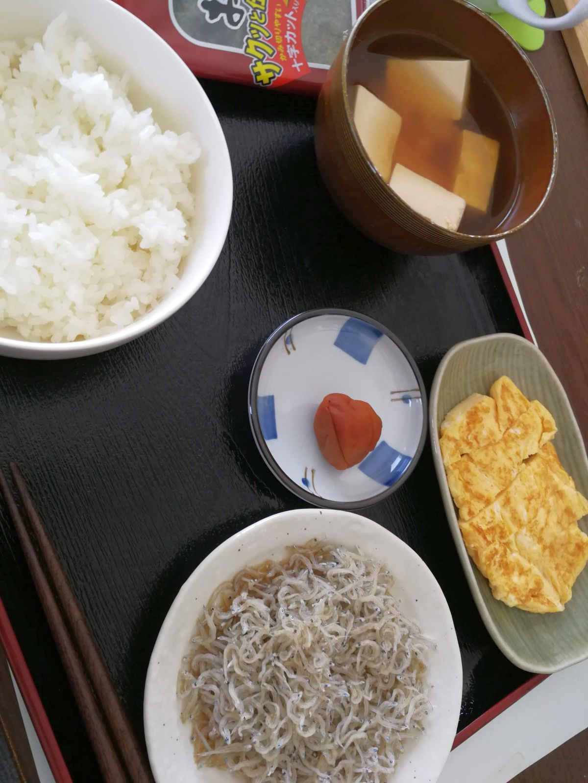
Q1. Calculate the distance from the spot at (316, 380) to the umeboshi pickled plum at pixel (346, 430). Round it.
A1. About 4 cm.

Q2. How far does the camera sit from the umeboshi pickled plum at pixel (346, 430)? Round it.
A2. Approximately 36 cm.

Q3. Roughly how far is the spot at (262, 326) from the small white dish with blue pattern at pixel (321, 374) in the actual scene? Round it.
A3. 4 cm or so.

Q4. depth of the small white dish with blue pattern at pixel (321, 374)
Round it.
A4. About 39 cm from the camera.

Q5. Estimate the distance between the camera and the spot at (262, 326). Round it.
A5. It's 38 cm away.

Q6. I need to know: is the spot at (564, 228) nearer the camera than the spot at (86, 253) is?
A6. Nope.

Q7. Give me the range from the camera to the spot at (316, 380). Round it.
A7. About 39 cm from the camera.

